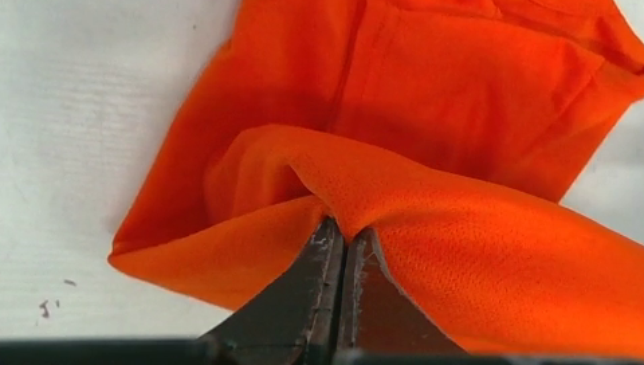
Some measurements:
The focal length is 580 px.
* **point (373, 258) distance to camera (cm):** 12
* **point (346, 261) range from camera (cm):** 12
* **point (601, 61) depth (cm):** 31
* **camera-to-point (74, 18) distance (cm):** 22
